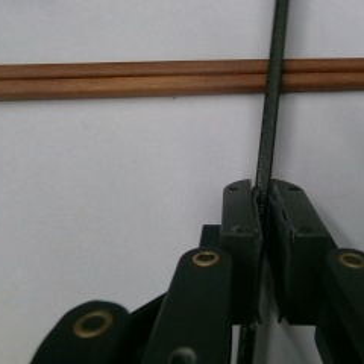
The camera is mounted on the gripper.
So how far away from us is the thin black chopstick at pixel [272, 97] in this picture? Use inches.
approximately 4.6 inches
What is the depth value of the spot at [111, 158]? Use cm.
approximately 13.1 centimeters
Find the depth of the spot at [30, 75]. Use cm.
approximately 14.4 centimeters
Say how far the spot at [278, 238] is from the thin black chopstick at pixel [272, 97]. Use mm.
approximately 59 millimeters
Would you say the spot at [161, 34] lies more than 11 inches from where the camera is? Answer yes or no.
no
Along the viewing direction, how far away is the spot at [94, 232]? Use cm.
approximately 12.3 centimeters
